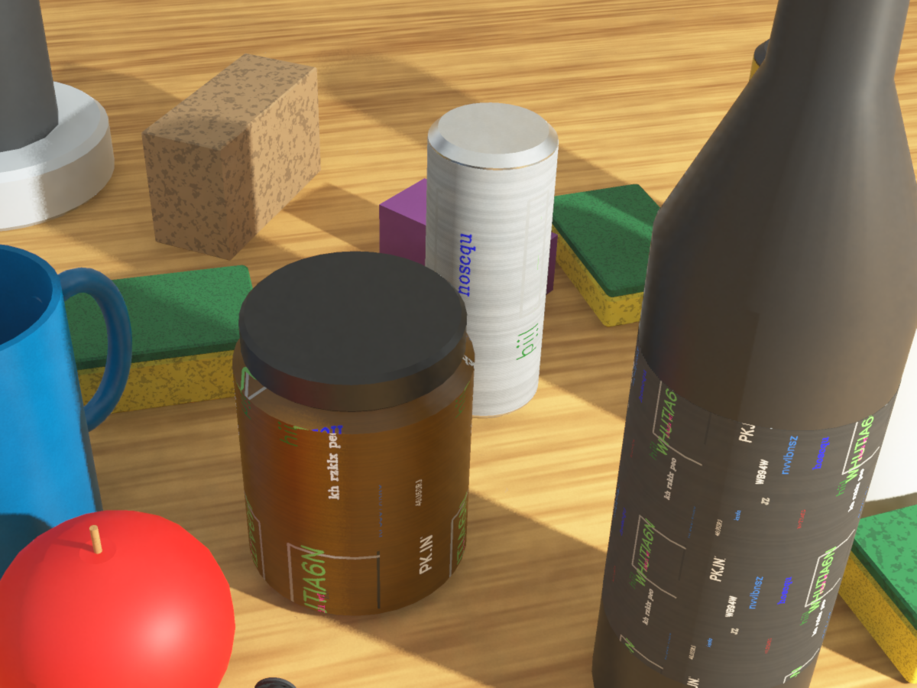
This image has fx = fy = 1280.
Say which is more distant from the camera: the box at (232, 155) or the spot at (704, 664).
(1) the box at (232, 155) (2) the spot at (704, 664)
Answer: 1
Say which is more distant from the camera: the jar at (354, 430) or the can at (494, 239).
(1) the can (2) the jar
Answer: 1
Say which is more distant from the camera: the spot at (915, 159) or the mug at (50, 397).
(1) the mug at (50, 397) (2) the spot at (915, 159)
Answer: 2
